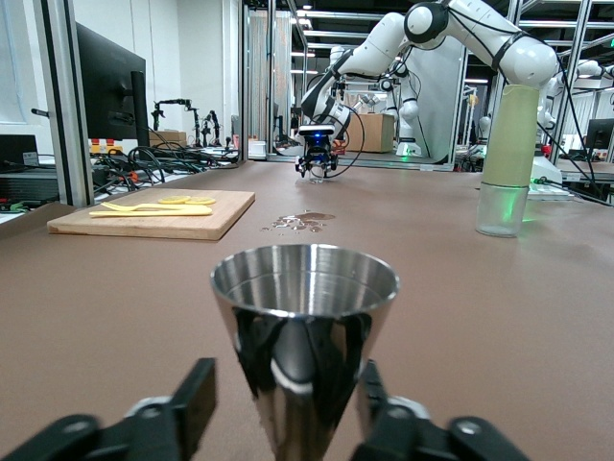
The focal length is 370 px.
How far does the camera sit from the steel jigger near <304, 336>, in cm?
Close to 8.1 cm.
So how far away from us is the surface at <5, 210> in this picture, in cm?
The camera is 63.7 cm from the surface at <5, 210>.
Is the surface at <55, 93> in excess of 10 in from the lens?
yes
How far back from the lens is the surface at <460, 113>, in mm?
Maybe 2325 mm.
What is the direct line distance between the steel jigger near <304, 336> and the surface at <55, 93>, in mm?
692 mm
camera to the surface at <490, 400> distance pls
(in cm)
Maybe 22.0 cm.
